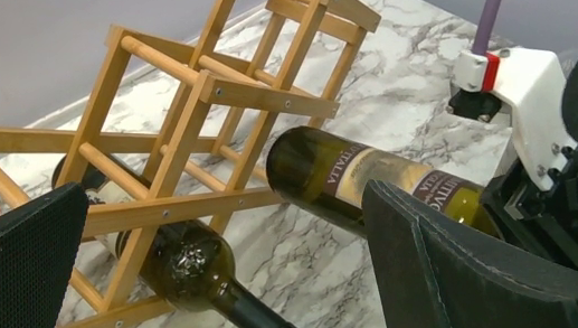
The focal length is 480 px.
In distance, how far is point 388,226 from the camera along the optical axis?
13.0 cm

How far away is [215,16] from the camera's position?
1.580 feet

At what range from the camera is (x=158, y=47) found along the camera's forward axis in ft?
1.437

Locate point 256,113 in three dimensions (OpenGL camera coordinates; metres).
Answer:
(-0.046, 0.070, -0.663)

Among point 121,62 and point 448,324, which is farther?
point 121,62

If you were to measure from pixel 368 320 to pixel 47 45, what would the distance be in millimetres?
525

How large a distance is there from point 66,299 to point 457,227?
49.1cm

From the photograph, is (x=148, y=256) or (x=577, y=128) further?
(x=148, y=256)

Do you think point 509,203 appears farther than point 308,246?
No

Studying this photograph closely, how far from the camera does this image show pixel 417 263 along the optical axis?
0.361 feet

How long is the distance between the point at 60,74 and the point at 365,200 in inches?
24.82

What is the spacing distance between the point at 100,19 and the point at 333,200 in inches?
17.88

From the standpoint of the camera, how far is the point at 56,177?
0.465m

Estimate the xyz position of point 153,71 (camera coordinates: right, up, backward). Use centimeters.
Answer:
(-21.1, 14.4, -73.0)

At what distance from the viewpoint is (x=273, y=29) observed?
0.556 metres

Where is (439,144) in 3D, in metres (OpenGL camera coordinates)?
(0.184, 0.024, -0.613)

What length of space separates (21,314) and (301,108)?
38.8 cm

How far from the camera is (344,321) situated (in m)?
0.479

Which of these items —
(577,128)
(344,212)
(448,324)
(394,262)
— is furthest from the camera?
(344,212)

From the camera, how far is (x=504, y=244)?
0.100 metres

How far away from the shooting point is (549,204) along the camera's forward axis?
0.858 feet

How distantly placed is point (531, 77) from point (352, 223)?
0.182 meters

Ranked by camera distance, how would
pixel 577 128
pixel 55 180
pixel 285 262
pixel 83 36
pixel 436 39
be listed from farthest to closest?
pixel 436 39 → pixel 83 36 → pixel 285 262 → pixel 55 180 → pixel 577 128
